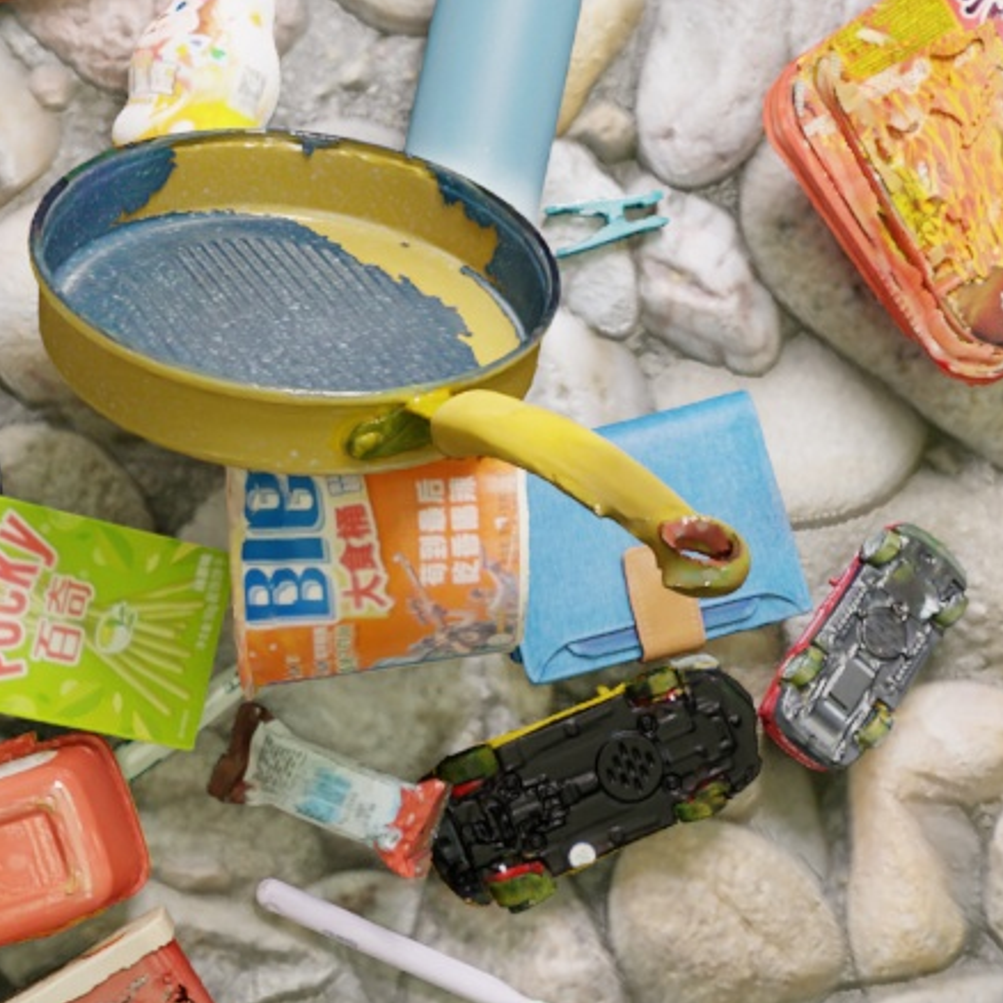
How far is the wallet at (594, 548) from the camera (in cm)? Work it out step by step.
Opposite edges: (517, 652), (804, 574)
Physical size ≈ 12.9 cm
Size in pixels = √((804 − 517)² + (652 − 574)²) = 297 px
Focal length ≈ 2100 px
Distance = focal length × physical size / size in pixels = 2100 × 12.9 / 297 = 91.2 cm
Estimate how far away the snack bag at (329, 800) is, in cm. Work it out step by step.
Opposite edges: (227, 748), (435, 836)
Physical size ≈ 9.5 cm
Size in pixels = √((435 − 227)² + (836 − 748)²) = 226 px
Distance = focal length × physical size / size in pixels = 2100 × 9.5 / 226 = 88.3 cm
